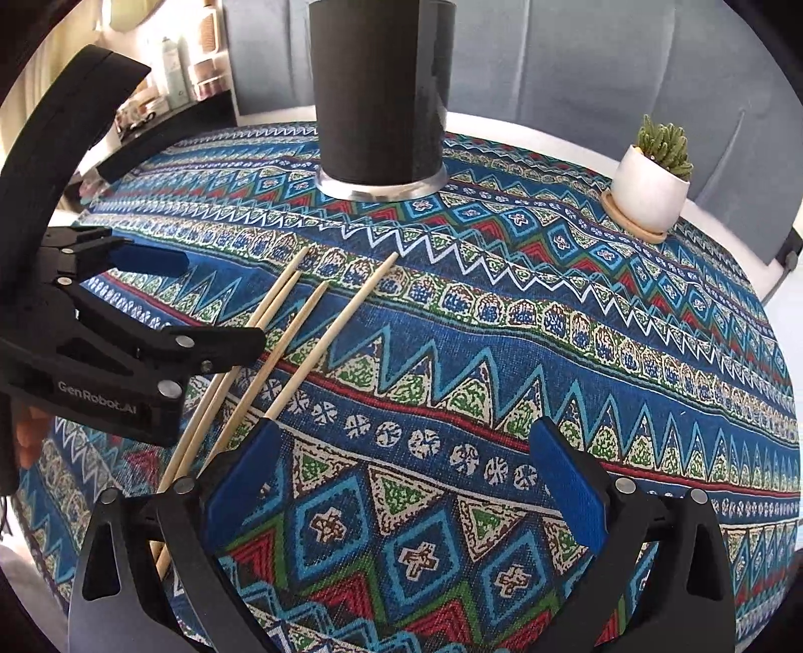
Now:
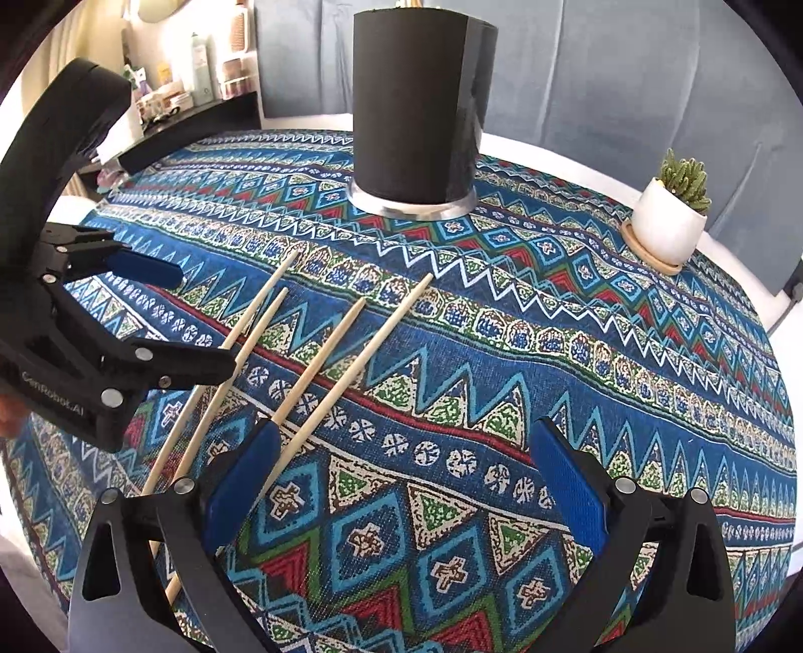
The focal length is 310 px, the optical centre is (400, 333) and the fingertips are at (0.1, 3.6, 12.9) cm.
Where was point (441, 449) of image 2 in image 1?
[403, 429]
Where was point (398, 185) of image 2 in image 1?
[364, 168]
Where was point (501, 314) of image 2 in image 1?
[469, 288]
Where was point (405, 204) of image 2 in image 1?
[372, 187]
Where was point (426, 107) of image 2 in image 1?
[385, 88]
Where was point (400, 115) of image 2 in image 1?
[359, 98]
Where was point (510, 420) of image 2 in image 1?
[476, 397]
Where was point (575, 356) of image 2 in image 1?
[549, 328]
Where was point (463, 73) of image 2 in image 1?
[419, 52]
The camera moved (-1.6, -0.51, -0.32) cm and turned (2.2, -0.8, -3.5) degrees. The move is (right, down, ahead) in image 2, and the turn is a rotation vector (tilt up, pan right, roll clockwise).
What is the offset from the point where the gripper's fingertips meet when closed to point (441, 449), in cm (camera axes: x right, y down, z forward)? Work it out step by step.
Same point in image 1: (403, 429)
Lens distortion: small
Corrected for the turn = (403, 429) rotated by (-2.2, 0.8, 3.5) degrees = (401, 442)
Disparity in x = 401 - 441 = -40 px
Pixels from centre = 401 - 400 = 1 px
Depth = (focal length × move right - pixels from centre × move ahead) / disparity = (310 × (-1.6) - 1 × (-0.32)) / (-40) = (-496 - (-0.32)) / (-40) = -495.68 / (-40) = 12.4 cm
Right of the camera ≈ 1.7 cm
Down from the camera ≈ 4.9 cm
From the fingertips = (right, down, depth) - fingertips = (1.7, 4.9, 12.4) - (0.1, 3.6, 12.9) = (1.6, 1.3, -0.5) cm
Would the fingertips close on that exact spot? maybe
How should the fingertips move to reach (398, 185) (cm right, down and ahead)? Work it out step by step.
Same point in image 1: (364, 168)
Lens distortion: too large to triangulate
Depth ≈ 21.4 cm
Right of the camera ≈ -0.1 cm
Down from the camera ≈ -11.1 cm
From the fingertips = (right, down, depth) - fingertips = (-0.1, -11.1, 21.4) - (0.1, 3.6, 12.9) = (-0.2, -14.7, 8.5) cm
Would the fingertips close on that exact spot? no
